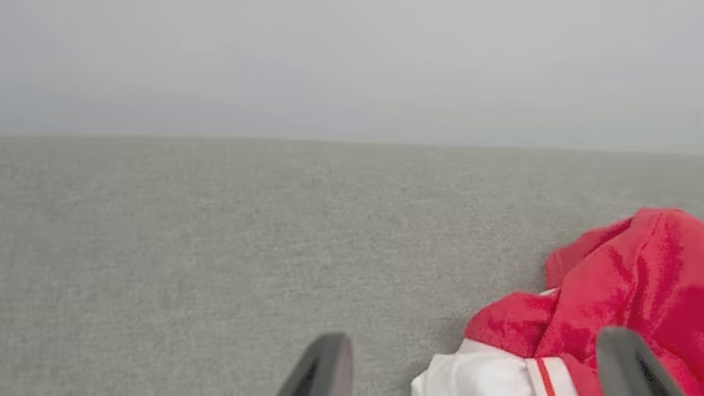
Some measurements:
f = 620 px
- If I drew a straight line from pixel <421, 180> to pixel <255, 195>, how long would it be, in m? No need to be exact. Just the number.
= 0.11
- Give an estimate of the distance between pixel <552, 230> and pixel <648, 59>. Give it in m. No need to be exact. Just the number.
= 0.35
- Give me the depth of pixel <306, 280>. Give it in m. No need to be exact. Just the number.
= 0.35
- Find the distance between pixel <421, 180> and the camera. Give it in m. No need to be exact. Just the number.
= 0.44
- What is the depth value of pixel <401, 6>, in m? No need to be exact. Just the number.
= 0.55
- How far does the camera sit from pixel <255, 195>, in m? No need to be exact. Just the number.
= 0.41
